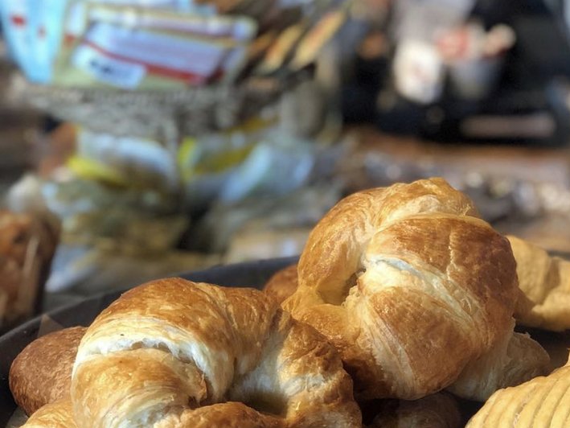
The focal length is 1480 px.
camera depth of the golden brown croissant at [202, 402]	60.6 centimeters
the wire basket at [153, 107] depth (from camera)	118.1 centimeters
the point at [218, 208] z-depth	128.0 centimeters
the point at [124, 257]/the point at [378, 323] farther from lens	the point at [124, 257]
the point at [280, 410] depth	62.6 centimeters
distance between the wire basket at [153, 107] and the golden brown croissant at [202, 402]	61.9 centimeters
